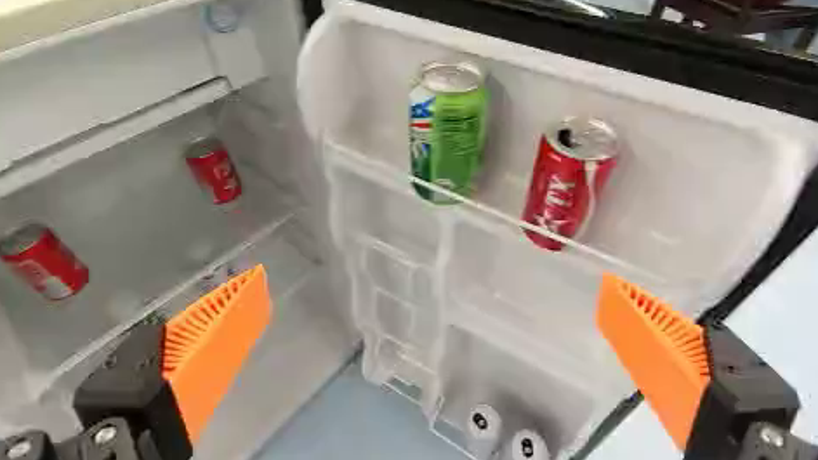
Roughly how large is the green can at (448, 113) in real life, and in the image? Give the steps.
True size: about 10.3 cm
Edge pixels: (448, 63), (448, 188)
Size in the image = 188 - 63 = 125 px
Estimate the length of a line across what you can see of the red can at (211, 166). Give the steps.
True size: about 10.5 cm
Edge pixels: (198, 139), (228, 200)
Size in the image = sqrt((228 - 198)^2 + (200 - 139)^2) = 68 px
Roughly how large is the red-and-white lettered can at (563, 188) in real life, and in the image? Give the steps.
True size: about 9.0 cm
Edge pixels: (547, 228), (592, 119)
Size in the image = sqrt((592 - 547)^2 + (228 - 119)^2) = 118 px
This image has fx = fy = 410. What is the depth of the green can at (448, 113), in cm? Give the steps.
Depth = focal length * true size / size in the image = 410 * 10.3 / 125 = 33.8 cm
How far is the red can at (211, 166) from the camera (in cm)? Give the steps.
Depth = focal length * true size / size in the image = 410 * 10.5 / 68 = 63.3 cm
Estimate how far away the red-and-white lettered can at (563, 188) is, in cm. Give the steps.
Depth = focal length * true size / size in the image = 410 * 9.0 / 118 = 31.3 cm
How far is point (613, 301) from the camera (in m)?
0.17
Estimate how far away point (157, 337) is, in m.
0.12
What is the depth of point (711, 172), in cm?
27.1
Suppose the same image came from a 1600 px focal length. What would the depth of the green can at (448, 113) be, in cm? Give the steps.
Depth = focal length * true size / size in the image = 1600 * 10.3 / 125 = 131.8 cm
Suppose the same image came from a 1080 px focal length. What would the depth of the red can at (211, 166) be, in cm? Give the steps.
Depth = focal length * true size / size in the image = 1080 * 10.5 / 68 = 166.8 cm
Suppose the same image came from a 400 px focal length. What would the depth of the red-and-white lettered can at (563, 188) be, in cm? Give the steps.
Depth = focal length * true size / size in the image = 400 * 9.0 / 118 = 30.5 cm
